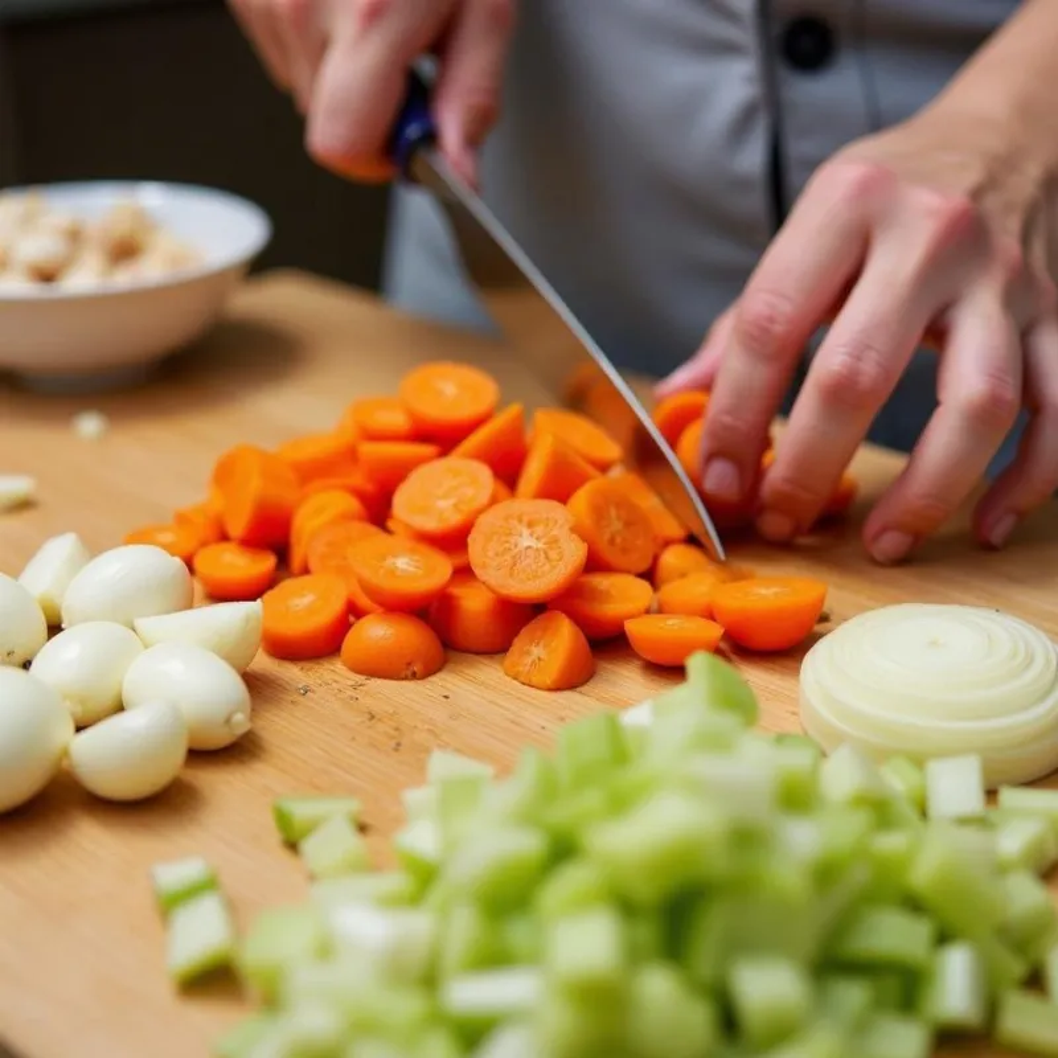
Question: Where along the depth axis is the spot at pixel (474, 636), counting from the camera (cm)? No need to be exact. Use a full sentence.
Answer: From where the picture was taken, the spot at pixel (474, 636) is about 54 cm away.

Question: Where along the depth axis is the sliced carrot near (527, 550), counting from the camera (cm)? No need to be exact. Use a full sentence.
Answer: From where the picture was taken, the sliced carrot near (527, 550) is about 54 cm away.

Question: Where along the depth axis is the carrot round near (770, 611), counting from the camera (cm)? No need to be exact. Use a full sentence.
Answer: From where the picture was taken, the carrot round near (770, 611) is about 53 cm away.

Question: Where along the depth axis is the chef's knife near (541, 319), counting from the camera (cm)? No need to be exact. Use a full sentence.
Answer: From where the picture was taken, the chef's knife near (541, 319) is about 64 cm away.

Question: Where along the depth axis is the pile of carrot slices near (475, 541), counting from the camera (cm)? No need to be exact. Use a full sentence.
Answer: From where the picture was taken, the pile of carrot slices near (475, 541) is about 55 cm away.

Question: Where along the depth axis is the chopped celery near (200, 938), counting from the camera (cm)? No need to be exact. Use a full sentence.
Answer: From where the picture was taken, the chopped celery near (200, 938) is about 44 cm away.

